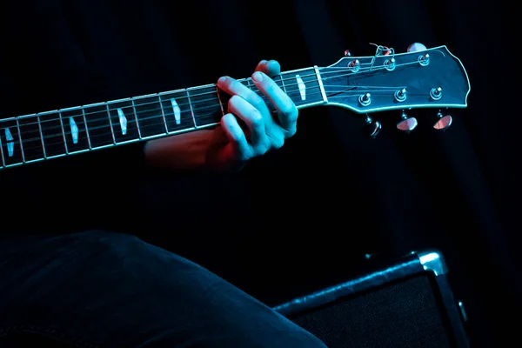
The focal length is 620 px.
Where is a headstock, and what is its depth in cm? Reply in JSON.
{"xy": [398, 83], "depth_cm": 79.1}
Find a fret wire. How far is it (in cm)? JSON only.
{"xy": [20, 140], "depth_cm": 71.0}
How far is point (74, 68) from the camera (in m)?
0.830
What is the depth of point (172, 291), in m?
0.623
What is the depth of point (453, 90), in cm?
80.2
